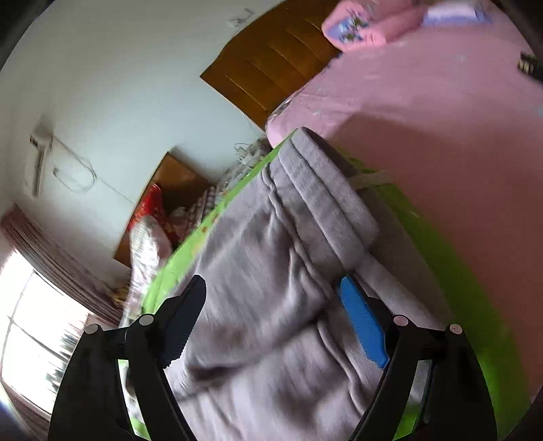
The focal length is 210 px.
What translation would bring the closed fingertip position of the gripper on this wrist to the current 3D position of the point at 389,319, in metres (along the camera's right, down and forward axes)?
(0.048, 0.003, -0.058)

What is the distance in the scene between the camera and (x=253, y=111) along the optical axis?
1.236 meters

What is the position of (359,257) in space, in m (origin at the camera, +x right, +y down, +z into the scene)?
(0.065, 0.024, 0.145)

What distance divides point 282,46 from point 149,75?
38.45 inches

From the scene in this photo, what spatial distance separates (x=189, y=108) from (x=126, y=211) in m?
1.151

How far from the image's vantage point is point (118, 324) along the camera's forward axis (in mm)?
1728

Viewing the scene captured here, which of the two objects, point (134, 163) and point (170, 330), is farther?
point (134, 163)

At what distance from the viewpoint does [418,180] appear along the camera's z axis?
0.246 m

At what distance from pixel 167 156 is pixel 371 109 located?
1.482 m

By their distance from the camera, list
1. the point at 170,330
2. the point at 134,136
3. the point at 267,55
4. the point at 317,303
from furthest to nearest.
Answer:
1. the point at 134,136
2. the point at 267,55
3. the point at 317,303
4. the point at 170,330

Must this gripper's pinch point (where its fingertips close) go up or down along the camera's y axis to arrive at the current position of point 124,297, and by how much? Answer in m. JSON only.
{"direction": "down", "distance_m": 0.744}

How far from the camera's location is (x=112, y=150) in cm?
131.3

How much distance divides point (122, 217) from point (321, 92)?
200.2cm

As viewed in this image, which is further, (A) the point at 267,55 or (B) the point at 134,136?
(B) the point at 134,136

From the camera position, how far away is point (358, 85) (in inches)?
21.55

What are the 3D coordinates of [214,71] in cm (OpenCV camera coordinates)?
(-38.2, -102.5, 108.0)

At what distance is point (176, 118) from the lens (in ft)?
4.278

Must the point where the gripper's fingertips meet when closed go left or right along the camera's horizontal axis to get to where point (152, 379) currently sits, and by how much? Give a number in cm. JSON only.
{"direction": "left", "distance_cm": 3.7}

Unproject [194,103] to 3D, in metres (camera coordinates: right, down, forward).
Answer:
(-0.560, -0.884, 1.264)

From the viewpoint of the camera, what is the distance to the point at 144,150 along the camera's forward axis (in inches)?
54.68

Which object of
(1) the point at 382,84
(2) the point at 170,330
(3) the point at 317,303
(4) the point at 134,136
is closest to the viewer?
(2) the point at 170,330

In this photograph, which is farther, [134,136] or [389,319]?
[134,136]

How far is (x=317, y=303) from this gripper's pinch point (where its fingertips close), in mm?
42

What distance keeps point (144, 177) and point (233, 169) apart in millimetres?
816

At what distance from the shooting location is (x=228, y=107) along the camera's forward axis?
1.328 m

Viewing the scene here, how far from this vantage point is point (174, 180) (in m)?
1.553

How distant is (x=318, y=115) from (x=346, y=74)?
30.9 centimetres
